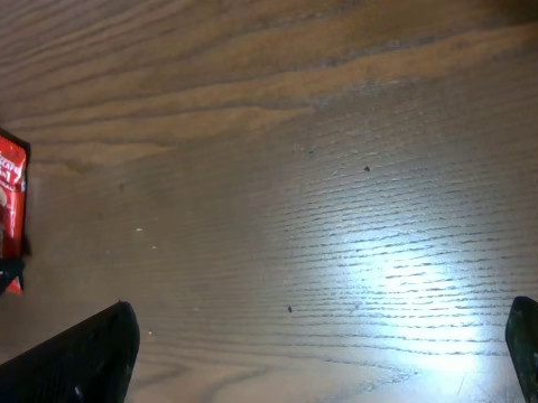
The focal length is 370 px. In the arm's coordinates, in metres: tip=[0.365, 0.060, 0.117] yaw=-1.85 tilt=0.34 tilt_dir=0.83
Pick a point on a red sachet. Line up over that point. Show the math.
Red sachet: at (9, 152)
Where the gripper would land: (383, 202)
Error right in the image ≈ -0.297 m
Error up in the image ≈ 0.016 m
Image right, in the arm's axes = (cos(yaw), sin(yaw)) = (cos(-1.85), sin(-1.85)) = (-0.276, -0.961)
Image up, in the arm's axes = (-sin(yaw), cos(yaw)) = (0.961, -0.276)
Move = error right × image right + error up × image up = -0.297 × (-0.276, -0.961) + 0.016 × (0.961, -0.276) = (0.097, 0.281) m
Target = tip + move = (0.365, 0.060) + (0.097, 0.281) = (0.462, 0.341) m
Distance to move = √(0.097² + 0.281²) = 0.297 m
Lined up to begin with (within 0.02 m)? 0.297 ≥ 0.02, so no
